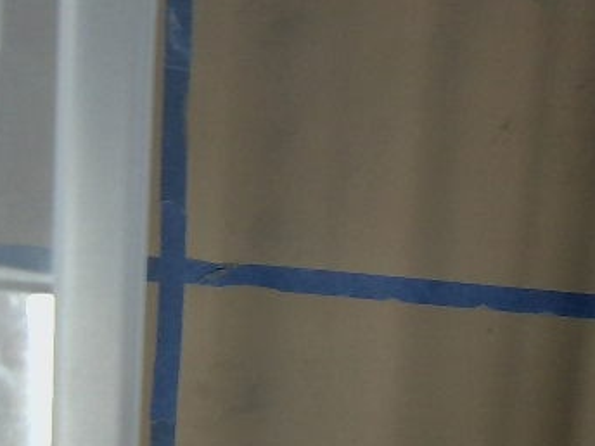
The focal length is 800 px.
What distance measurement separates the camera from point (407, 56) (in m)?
0.302

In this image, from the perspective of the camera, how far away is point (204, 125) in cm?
31.3

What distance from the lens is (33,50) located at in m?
0.316

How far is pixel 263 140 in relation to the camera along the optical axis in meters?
0.311

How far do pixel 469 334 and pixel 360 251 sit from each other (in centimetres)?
5.4

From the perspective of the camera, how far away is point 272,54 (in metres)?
0.307

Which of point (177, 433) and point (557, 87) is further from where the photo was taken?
point (177, 433)

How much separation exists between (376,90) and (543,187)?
73 millimetres

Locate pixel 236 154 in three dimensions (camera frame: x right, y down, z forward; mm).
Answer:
(-23, -26, 312)

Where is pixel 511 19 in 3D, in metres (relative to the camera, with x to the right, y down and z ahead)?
(0.079, -0.075, 0.297)

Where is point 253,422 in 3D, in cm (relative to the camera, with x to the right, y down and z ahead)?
(-1.8, 8.0, 32.2)

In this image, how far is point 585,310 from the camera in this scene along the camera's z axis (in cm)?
30.3

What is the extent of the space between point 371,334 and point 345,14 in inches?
4.78

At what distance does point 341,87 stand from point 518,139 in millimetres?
69

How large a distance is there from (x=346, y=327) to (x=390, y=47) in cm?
10.8

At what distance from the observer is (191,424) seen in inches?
12.78

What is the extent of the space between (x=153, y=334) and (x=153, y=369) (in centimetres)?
1.4

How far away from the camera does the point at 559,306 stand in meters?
0.304

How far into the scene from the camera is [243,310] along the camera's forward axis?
318mm
